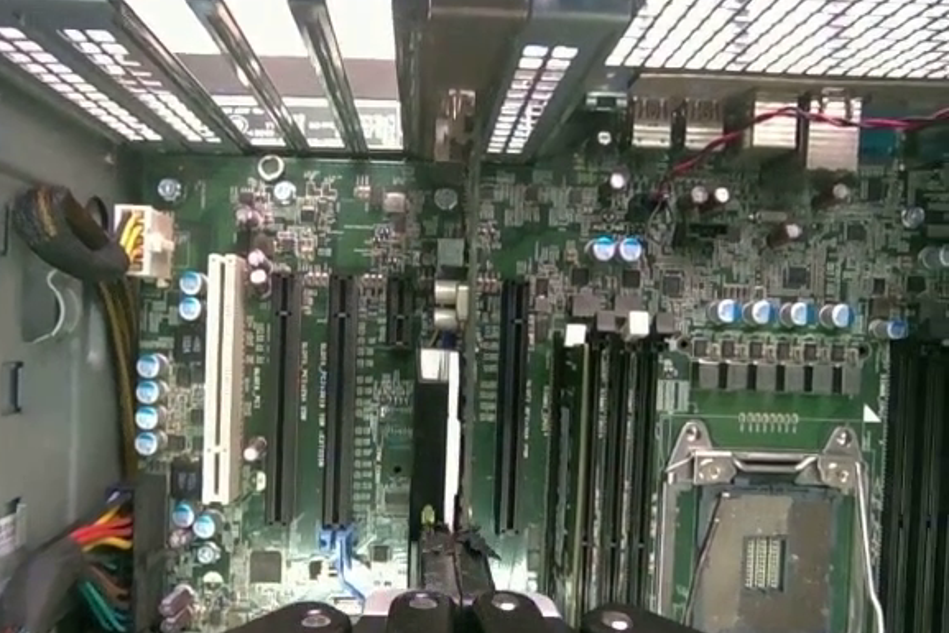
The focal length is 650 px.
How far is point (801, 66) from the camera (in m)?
0.191
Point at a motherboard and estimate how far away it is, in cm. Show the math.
Location: (670, 342)
Edge pixels: (139, 383), (886, 427)
Size in pixels = √((886 − 139)² + (427 − 383)²) = 748 px
Real size ≈ 27.2 cm
Depth = focal length × real size / size in pixels = 650 × 27.2 / 748 = 23.6 cm
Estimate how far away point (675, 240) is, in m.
0.234
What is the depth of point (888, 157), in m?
0.234
